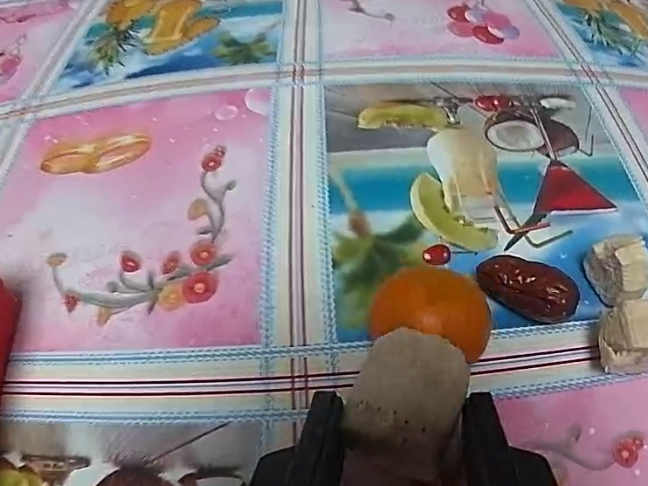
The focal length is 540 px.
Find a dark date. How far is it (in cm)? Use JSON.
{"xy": [541, 294], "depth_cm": 15.5}
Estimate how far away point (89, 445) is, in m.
0.129
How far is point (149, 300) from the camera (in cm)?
16.0
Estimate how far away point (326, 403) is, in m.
0.112
